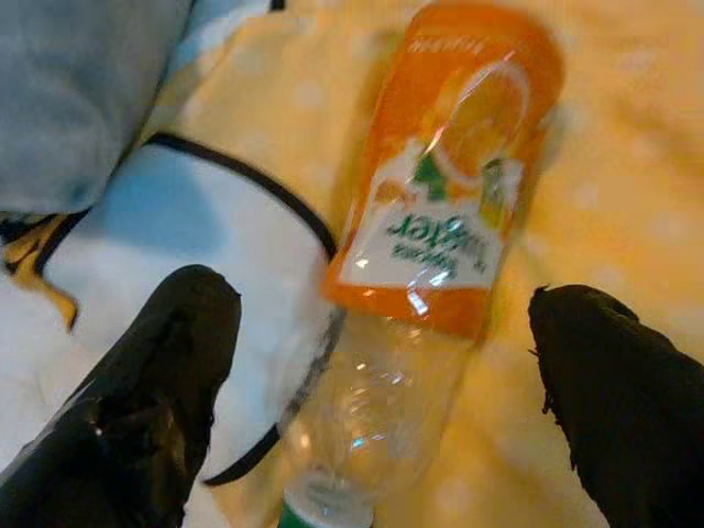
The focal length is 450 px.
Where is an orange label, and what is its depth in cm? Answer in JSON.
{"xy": [473, 88], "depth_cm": 12.9}
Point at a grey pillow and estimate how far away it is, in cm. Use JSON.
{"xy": [81, 61], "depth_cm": 13.3}
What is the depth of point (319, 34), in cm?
17.7
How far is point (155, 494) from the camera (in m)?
0.062
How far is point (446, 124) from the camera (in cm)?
13.0
